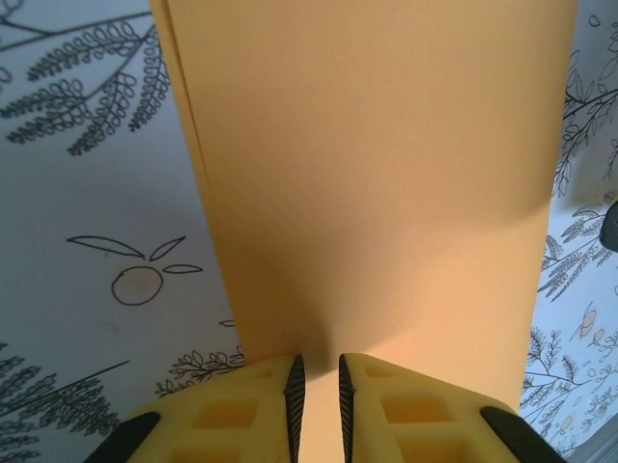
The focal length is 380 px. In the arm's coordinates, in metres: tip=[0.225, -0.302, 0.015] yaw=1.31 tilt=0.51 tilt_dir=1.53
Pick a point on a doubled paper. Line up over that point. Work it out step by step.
Doubled paper: at (386, 183)
Spot straight below the gripper: (315, 364)
Offset right in the image ~ 0.018 m
Offset up in the image ~ 0.045 m
Image right, in the arm's axes = (cos(yaw), sin(yaw)) = (cos(1.31), sin(1.31)) = (0.258, 0.966)
Image up, in the arm's axes = (-sin(yaw), cos(yaw)) = (-0.966, 0.258)
Move = offset right * image right + offset up * image up = 0.018 * (0.258, 0.966) + 0.045 * (-0.966, 0.258) = (-0.039, 0.029) m
Target = tip + move = (0.225, -0.302) + (-0.039, 0.029) = (0.186, -0.273) m
Length of the move = sqrt((-0.039)**2 + 0.029**2) = 0.049 m
Lined up to begin with (within 0.02 m)? 0.049 >= 0.02, so no
